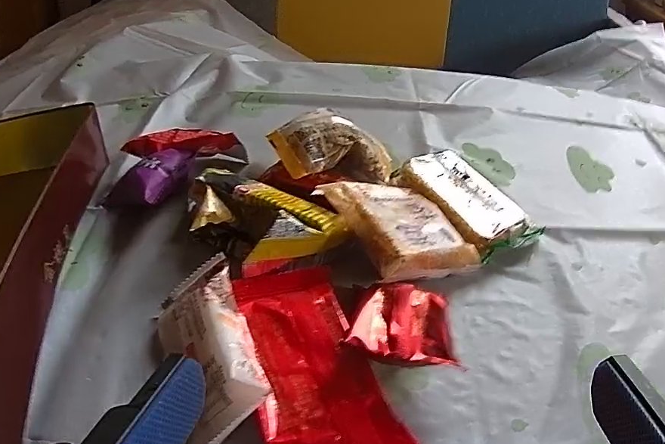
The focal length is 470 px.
1. From the camera's viewpoint, should the purple sweet be moved left or right to close the sideways gap to the crumpled red wrapper?
right
2. If depth is the z coordinate along the optical axis, pointing away from the lens, is the depth of the purple sweet lower than that of the white packet at (220, 343)?
no
3. With scissors working up from the picture's bottom, which of the crumpled red wrapper or the purple sweet do they reach first?
the crumpled red wrapper
4. A scan reads the image's pixels row by row starting from the bottom. Which does it reach first, the purple sweet or the crumpled red wrapper?
the crumpled red wrapper
5. For the purple sweet and the white packet at (220, 343) to be equally far from the camera by moving only the white packet at (220, 343), should the white packet at (220, 343) go toward the camera or away from the camera?
away from the camera
6. Seen from the camera, does reaching the crumpled red wrapper from its left put the hand between the purple sweet and the crumpled red wrapper?
yes
